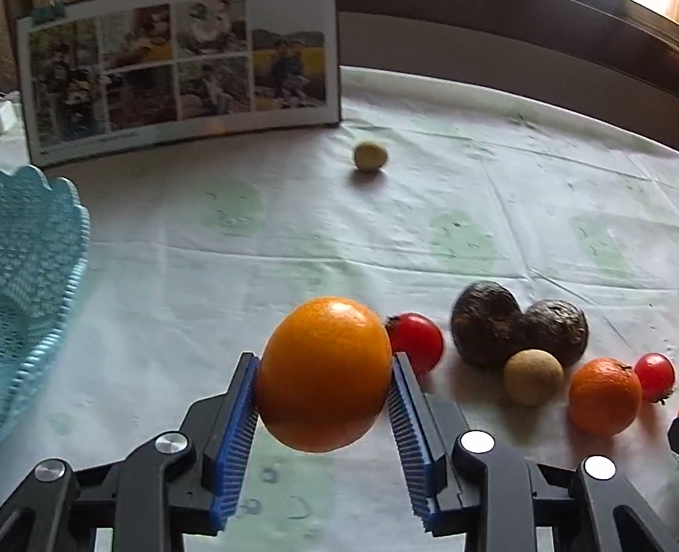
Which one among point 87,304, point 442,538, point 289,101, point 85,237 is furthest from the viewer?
point 289,101

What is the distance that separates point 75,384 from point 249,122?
0.871ft

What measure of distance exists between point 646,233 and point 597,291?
5.15 inches

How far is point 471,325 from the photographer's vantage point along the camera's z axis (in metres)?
0.185

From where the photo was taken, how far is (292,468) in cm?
15.0

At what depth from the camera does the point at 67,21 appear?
243mm

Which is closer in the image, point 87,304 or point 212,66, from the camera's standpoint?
point 87,304

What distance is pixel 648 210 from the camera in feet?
1.093

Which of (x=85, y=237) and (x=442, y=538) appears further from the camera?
(x=85, y=237)

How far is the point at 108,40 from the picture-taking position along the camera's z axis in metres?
0.266

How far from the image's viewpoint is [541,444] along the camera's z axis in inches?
6.43

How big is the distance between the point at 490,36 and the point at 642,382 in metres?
0.676

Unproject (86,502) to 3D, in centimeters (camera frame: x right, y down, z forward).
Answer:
(-5.0, 4.6, 6.3)

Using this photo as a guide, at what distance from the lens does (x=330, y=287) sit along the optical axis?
0.223 metres

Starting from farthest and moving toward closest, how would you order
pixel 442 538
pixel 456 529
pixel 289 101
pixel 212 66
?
pixel 289 101 > pixel 212 66 > pixel 442 538 > pixel 456 529

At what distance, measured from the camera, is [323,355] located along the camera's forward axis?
109 millimetres

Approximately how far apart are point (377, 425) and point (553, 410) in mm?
88

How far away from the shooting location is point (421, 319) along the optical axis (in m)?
0.182

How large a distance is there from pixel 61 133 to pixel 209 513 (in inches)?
13.80

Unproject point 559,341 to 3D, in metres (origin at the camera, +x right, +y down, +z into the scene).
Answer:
(0.110, 0.034, 0.186)

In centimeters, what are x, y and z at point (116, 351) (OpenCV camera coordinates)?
(-10.7, 3.8, 17.8)

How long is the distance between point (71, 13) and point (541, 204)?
42.7cm

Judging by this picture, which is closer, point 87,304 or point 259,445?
point 259,445
